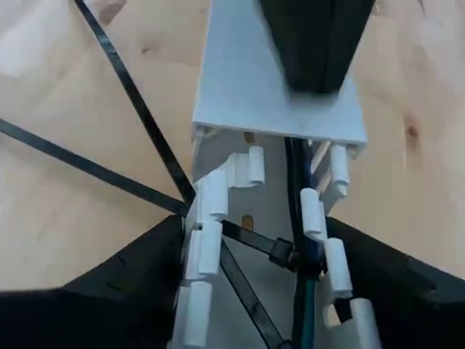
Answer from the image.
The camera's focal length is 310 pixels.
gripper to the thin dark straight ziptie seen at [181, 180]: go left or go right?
Left
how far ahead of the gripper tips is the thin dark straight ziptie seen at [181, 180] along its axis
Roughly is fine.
3 cm
